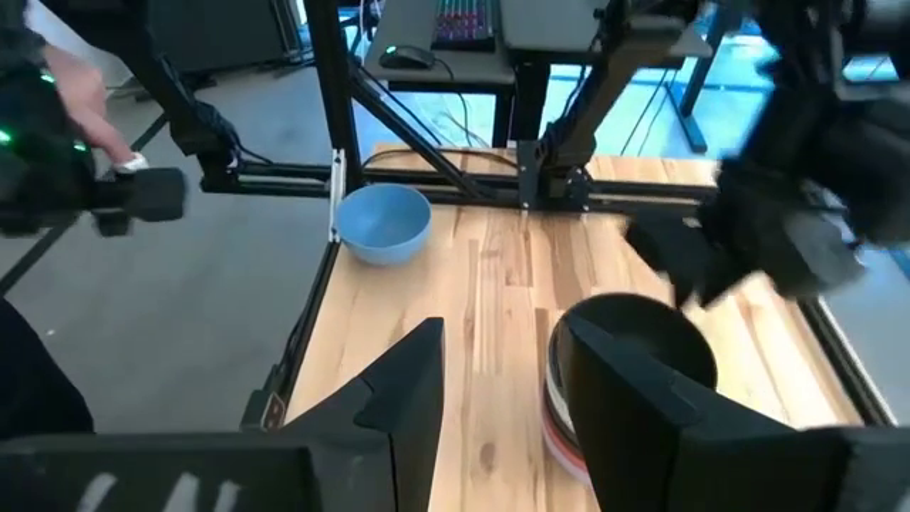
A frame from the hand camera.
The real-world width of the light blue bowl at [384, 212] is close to 14.8cm.
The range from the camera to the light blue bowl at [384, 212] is 76.7cm.
